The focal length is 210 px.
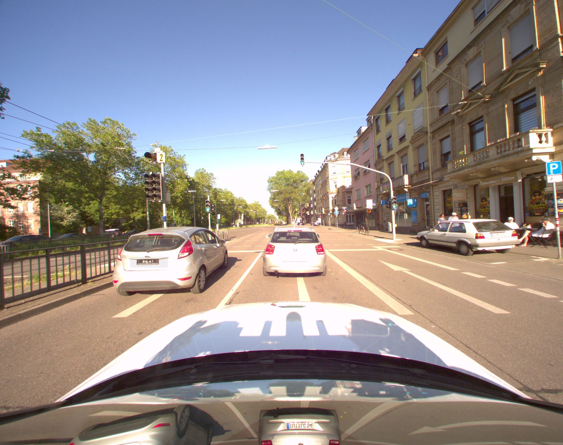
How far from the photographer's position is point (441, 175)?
15.3m

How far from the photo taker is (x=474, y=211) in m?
12.9

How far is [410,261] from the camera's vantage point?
7752mm

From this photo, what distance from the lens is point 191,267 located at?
4.32 m

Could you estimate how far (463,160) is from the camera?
12.2 metres

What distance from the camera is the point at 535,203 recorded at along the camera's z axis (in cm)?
982

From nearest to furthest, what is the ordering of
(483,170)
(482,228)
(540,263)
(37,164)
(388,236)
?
(540,263) < (482,228) < (483,170) < (388,236) < (37,164)

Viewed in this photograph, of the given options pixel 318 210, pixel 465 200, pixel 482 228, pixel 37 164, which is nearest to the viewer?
pixel 482 228

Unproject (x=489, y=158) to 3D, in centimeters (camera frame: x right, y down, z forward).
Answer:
(1022, -312, 1053)

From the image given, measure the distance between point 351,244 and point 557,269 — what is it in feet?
26.7

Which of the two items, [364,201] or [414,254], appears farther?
[364,201]

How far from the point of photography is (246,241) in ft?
55.5

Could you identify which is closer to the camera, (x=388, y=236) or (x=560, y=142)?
(x=560, y=142)

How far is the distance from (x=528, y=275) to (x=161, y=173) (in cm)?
1244

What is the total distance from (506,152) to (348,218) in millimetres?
39989

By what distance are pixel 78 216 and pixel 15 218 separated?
25.6m

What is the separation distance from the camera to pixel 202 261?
4.71 metres

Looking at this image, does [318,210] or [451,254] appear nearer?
[451,254]

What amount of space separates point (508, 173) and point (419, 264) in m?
8.13

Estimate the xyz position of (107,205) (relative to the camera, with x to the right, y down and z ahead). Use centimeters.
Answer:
(-4104, -362, 4858)

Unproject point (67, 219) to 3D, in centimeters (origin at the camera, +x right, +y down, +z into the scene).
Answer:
(-4184, -33, 4052)

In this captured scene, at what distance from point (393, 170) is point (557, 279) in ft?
61.6

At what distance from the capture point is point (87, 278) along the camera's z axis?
16.6 feet
